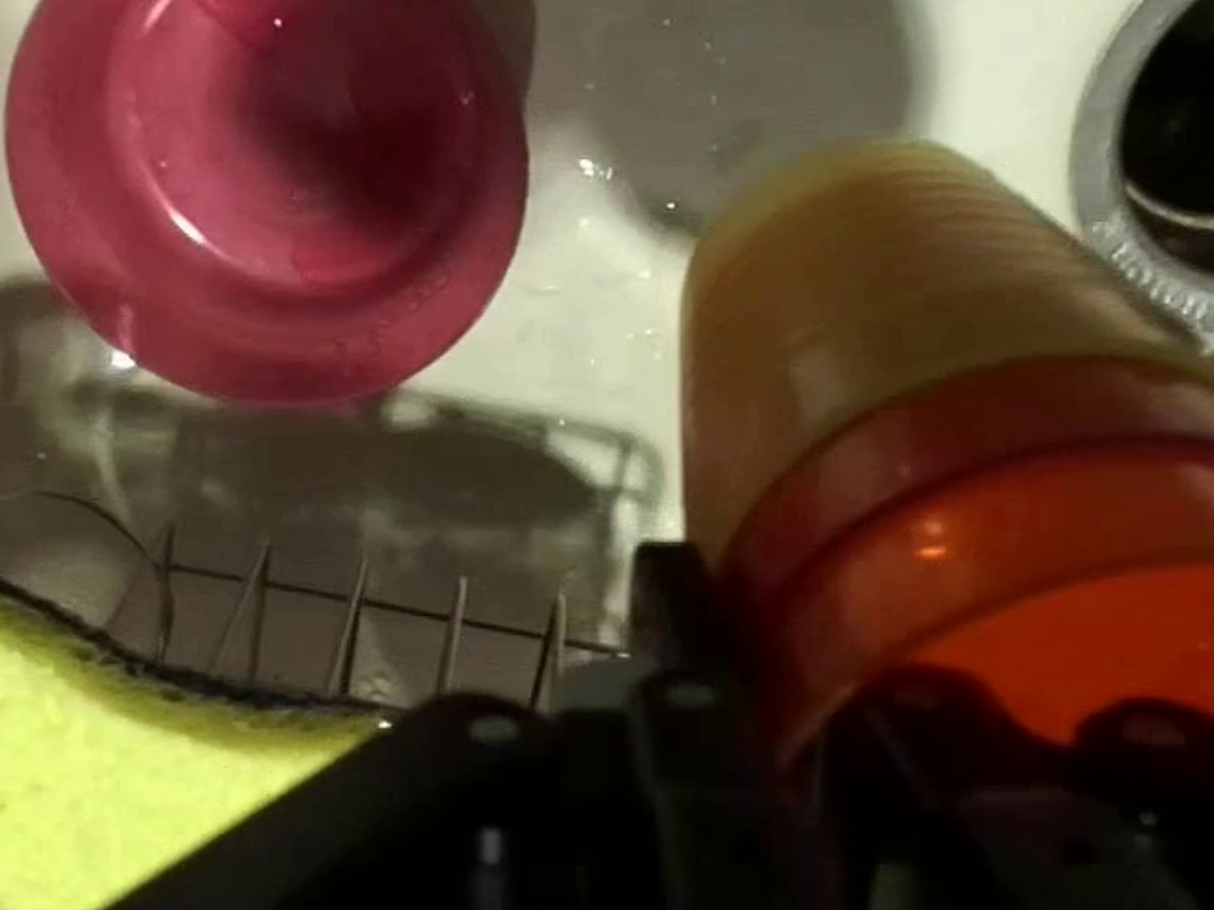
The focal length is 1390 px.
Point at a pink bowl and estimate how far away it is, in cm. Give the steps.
Location: (266, 112)
Opposite edges: (8, 149), (524, 149)
Size in the image = 524 − 8 = 516 px
True size ≈ 12.2 cm
Distance from the camera = focal length × true size / size in the image = 1390 × 12.2 / 516 = 32.9 cm
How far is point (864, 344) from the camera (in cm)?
15.8
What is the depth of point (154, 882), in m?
0.10
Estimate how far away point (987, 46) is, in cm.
33.7
